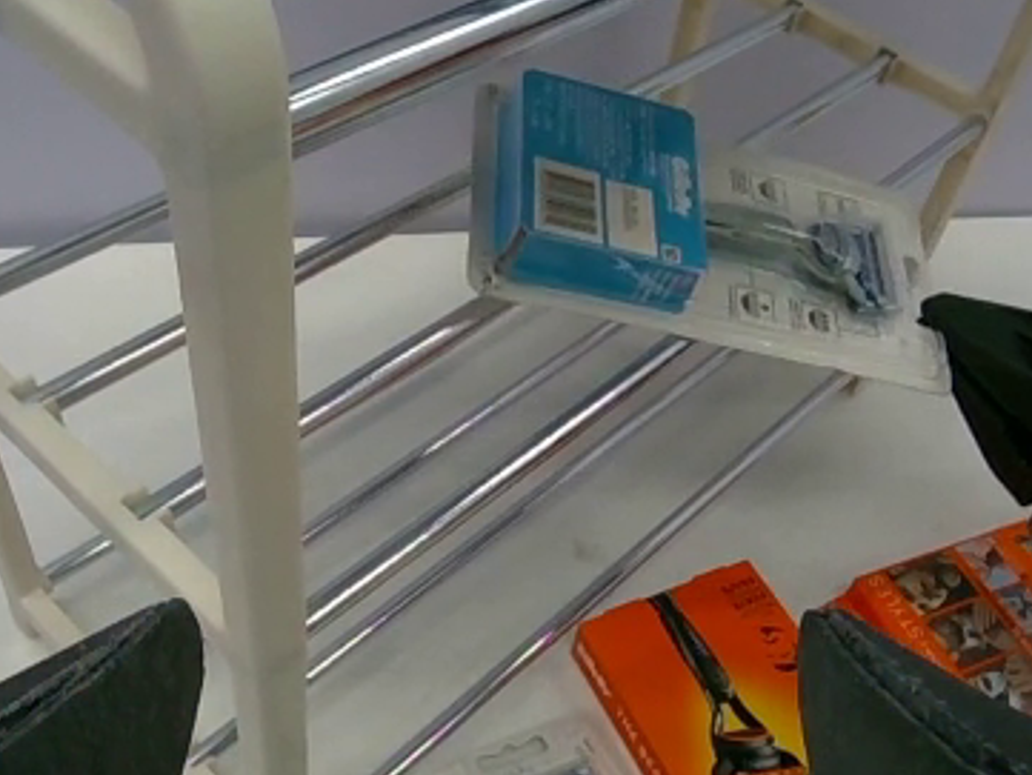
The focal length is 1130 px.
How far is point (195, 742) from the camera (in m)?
0.468
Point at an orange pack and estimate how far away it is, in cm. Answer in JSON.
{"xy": [690, 667], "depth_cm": 51.4}
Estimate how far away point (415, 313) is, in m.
0.671
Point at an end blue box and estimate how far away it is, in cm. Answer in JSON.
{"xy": [598, 218], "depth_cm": 38.9}
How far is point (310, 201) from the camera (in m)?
0.693
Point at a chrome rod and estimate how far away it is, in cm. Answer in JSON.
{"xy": [473, 699], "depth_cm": 51.3}
